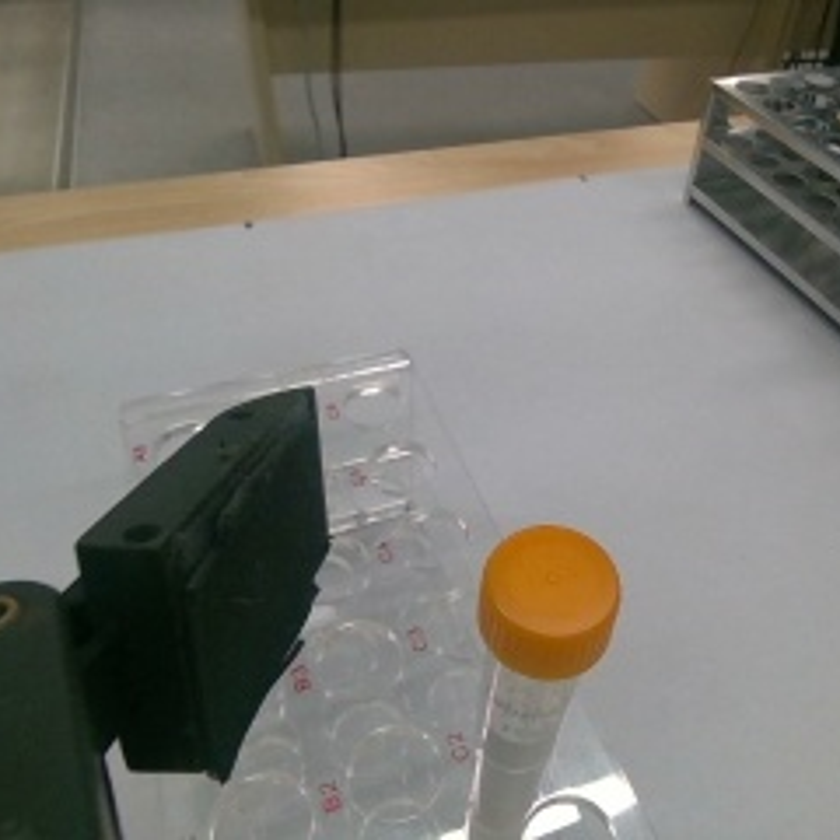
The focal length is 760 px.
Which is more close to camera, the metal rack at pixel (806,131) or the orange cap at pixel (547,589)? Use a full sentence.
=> Comparing how far the metal rack at pixel (806,131) and the orange cap at pixel (547,589) are from the camera, the nearer is the orange cap.
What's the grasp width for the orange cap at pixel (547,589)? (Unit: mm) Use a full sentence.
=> The width across the orange cap at pixel (547,589) works out to 20 mm.
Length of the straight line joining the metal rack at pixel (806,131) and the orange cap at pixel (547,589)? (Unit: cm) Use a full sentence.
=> Going straight from the metal rack at pixel (806,131) to the orange cap at pixel (547,589) covers 33.9 cm.
